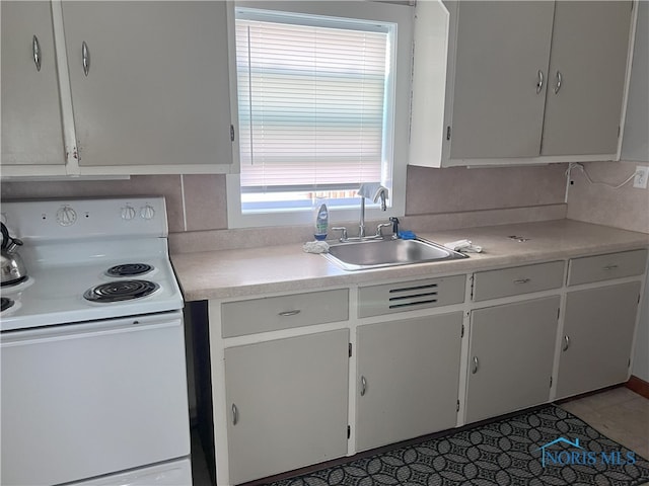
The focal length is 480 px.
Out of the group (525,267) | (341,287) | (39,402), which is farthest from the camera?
(525,267)

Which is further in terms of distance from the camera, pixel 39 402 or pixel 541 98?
pixel 541 98

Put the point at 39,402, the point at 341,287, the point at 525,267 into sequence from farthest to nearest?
the point at 525,267, the point at 341,287, the point at 39,402

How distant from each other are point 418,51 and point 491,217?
1058mm

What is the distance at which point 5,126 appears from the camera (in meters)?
1.55

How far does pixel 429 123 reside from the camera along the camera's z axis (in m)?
2.31

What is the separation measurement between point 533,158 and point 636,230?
785 millimetres

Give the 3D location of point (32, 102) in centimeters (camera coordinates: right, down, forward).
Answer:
(-96, -46, 157)

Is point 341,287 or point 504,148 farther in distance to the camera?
point 504,148

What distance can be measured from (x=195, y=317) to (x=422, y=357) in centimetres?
101

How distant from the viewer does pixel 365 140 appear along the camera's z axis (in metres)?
2.47

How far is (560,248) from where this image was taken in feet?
7.50

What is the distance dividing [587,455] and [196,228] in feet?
6.71

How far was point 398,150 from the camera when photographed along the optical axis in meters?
2.49

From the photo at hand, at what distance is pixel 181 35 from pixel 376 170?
120cm

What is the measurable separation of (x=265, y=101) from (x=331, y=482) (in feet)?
5.55

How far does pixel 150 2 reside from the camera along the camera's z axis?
1651 millimetres

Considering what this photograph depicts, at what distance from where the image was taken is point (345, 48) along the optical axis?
232cm

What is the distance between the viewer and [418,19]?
91.8 inches

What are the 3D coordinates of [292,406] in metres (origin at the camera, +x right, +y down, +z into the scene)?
(-0.13, 0.65, 1.90)

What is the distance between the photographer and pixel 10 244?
1.71m

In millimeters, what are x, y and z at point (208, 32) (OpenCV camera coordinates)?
(-421, -762, 1739)

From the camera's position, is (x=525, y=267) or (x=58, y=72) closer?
(x=58, y=72)
